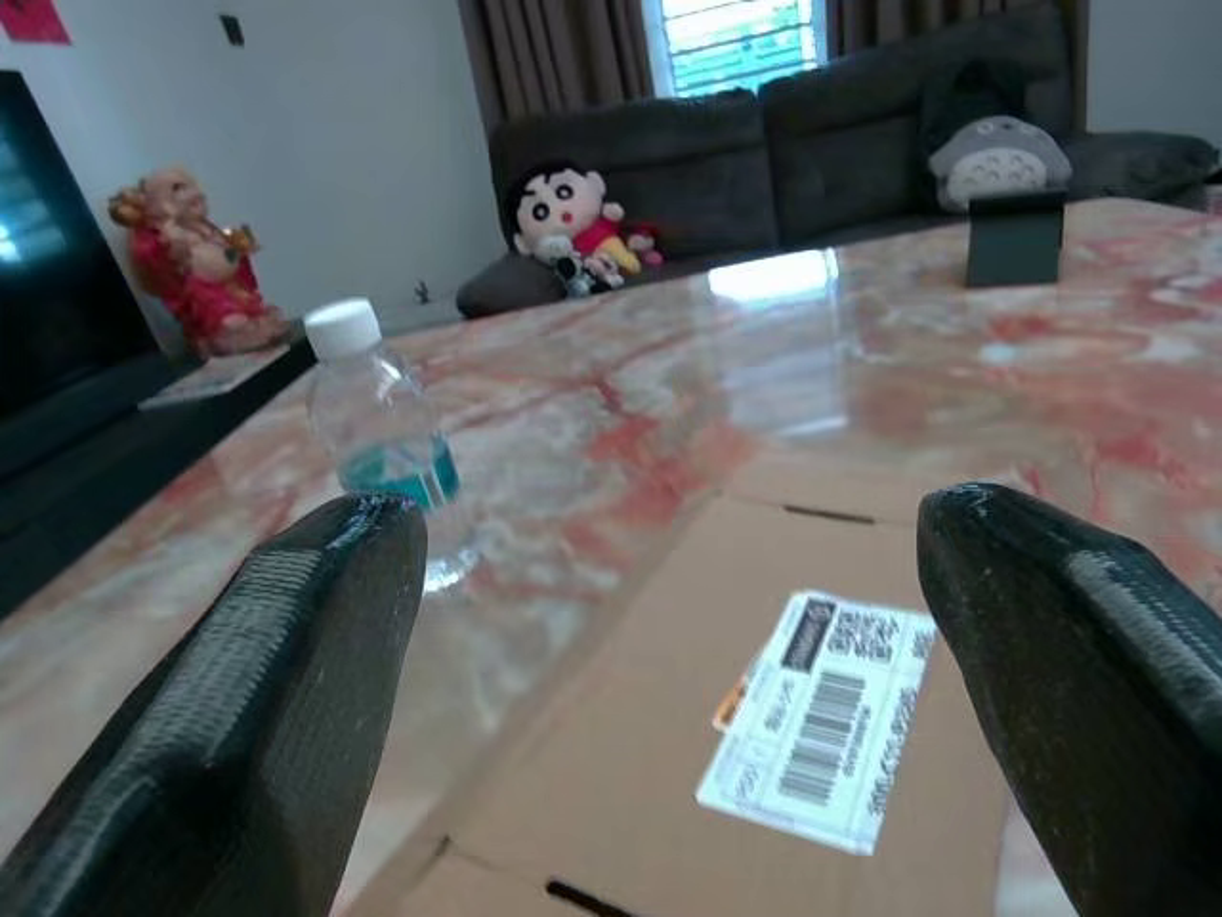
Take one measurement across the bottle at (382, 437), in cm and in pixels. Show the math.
Physical size ≈ 14.1 cm
Edges: (316, 310), (457, 581)
Size in pixels = √((457 - 316)² + (581 - 310)²) = 305 px
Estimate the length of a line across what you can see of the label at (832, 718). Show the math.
Physical size ≈ 5.1 cm
Edges: (745, 693), (905, 739)
Size in pixels = √((905 - 745)² + (739 - 693)²) = 166 px
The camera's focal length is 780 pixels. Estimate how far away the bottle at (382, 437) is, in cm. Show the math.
Depth = focal length · physical size / size in pixels = 780 · 14.1 / 305 = 36.1 cm
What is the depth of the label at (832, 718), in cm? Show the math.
Depth = focal length · physical size / size in pixels = 780 · 5.1 / 166 = 24.0 cm
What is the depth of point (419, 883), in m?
0.213
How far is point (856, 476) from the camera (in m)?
0.367
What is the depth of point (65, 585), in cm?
47.8
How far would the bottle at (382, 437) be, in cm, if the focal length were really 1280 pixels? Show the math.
Depth = focal length · physical size / size in pixels = 1280 · 14.1 / 305 = 59.2 cm
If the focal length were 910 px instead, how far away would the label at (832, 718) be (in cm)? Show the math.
Depth = focal length · physical size / size in pixels = 910 · 5.1 / 166 = 28.0 cm
